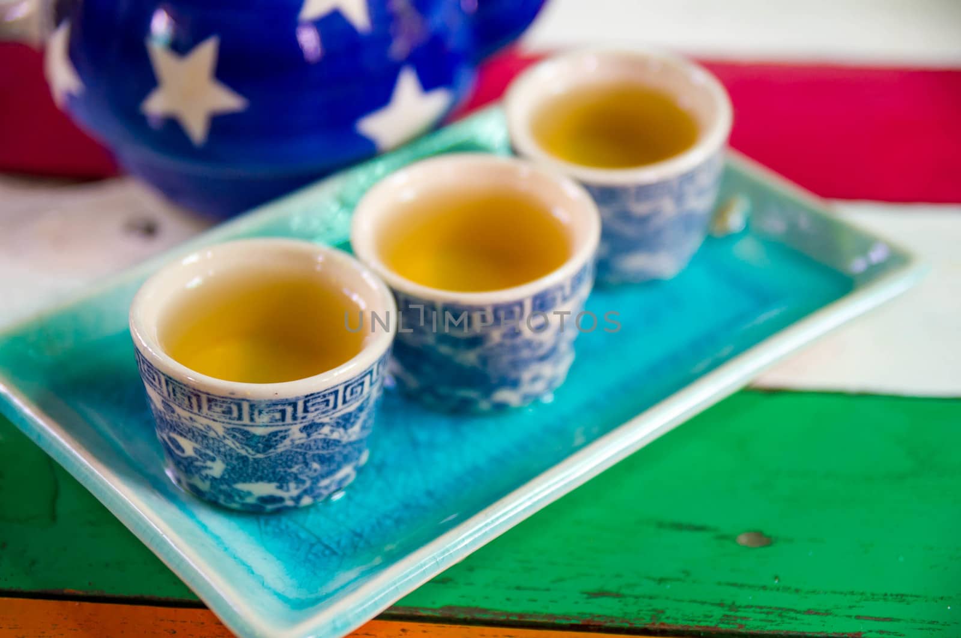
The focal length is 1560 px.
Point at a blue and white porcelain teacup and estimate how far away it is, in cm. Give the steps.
Pixel: (260, 416)
Edge pixels: (243, 241), (276, 508)
Size in the image = √((276 − 243)² + (508 − 241)²) = 269 px
Real size ≈ 5.4 cm
Distance = focal length × real size ÷ size in the image = 1560 × 5.4 ÷ 269 = 31.3 cm
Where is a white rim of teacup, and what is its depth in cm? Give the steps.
Pixel: (241, 260)
Edge pixels: (130, 310), (395, 312)
Size in the image = √((395 − 130)² + (312 − 310)²) = 265 px
Real size ≈ 5.5 cm
Distance = focal length × real size ÷ size in the image = 1560 × 5.5 ÷ 265 = 32.4 cm
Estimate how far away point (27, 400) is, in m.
0.332
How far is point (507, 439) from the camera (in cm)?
34.2
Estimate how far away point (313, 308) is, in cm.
33.8
